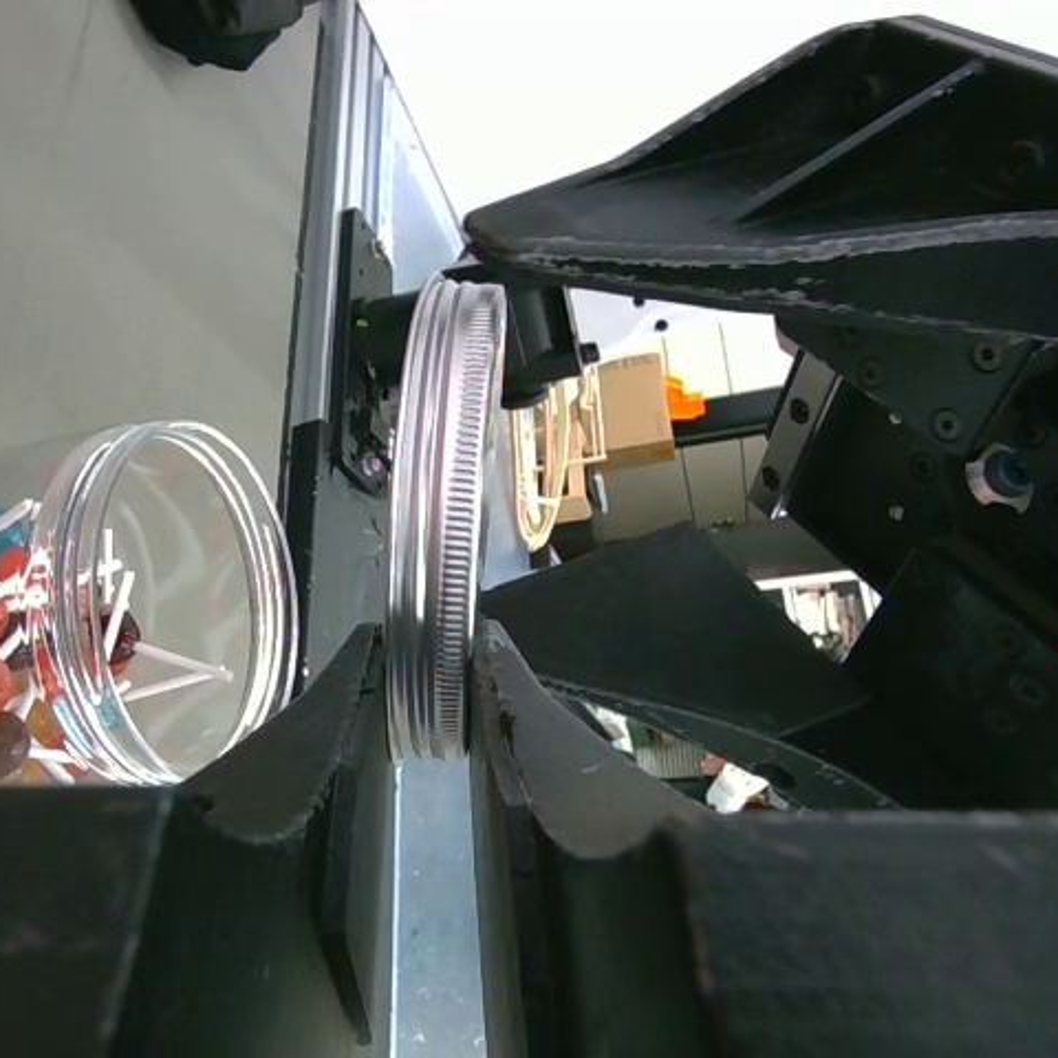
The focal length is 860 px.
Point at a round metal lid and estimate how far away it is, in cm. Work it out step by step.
Pixel: (450, 380)
Edge pixels: (414, 756), (460, 282)
Apparent size = sqrt((460 - 414)^2 + (756 - 282)^2) = 476 px
Actual size: about 7.3 cm
Depth = focal length * actual size / apparent size = 860 * 7.3 / 476 = 13.2 cm
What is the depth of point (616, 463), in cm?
431.6
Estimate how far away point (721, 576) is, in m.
0.210
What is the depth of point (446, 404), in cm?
11.9
